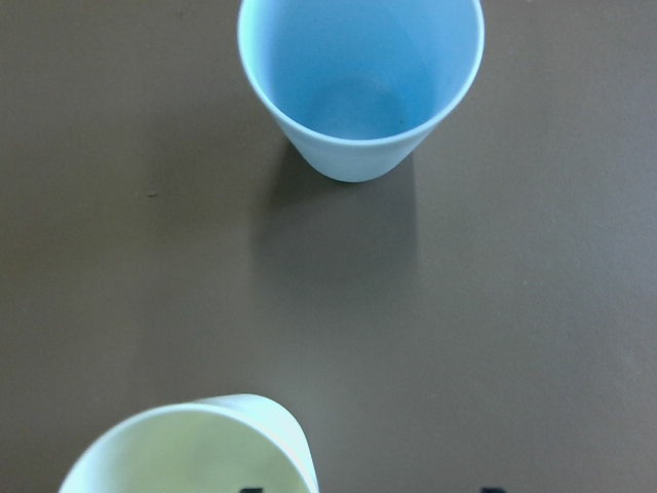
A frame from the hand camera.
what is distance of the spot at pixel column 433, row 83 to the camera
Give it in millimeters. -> It's roughly 189 mm from the lens.
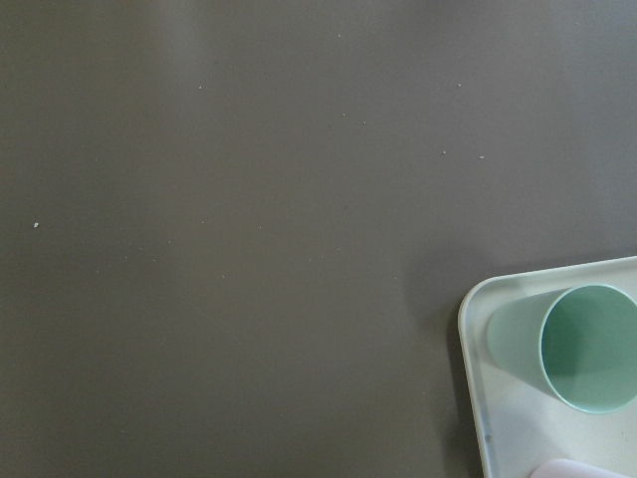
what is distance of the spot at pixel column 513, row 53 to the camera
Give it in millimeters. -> It's roughly 388 mm from the lens.
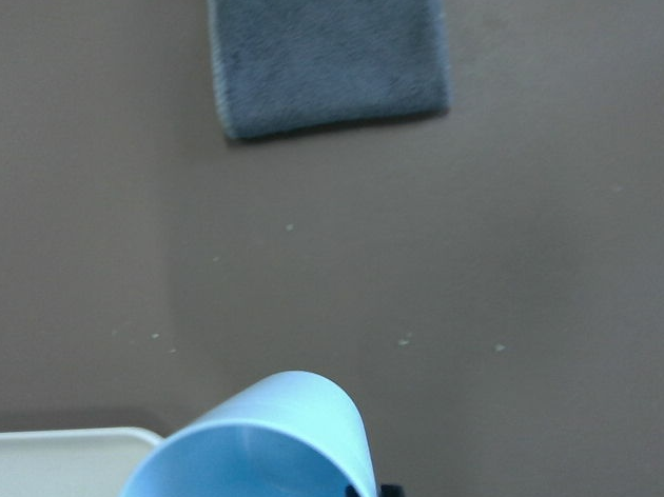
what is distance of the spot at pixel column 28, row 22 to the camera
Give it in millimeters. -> It's roughly 304 mm from the lens.
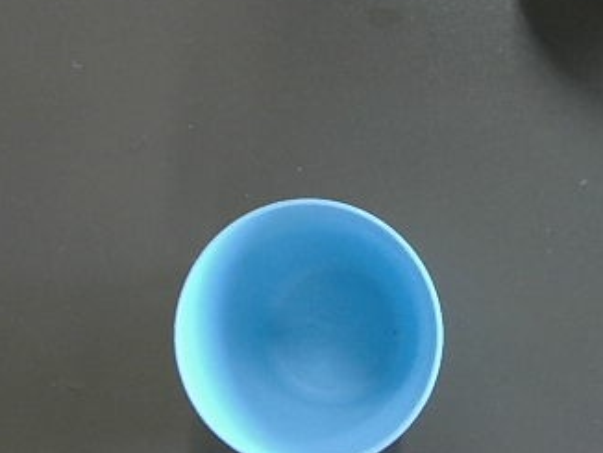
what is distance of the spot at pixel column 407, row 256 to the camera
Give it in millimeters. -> It's roughly 245 mm from the lens.
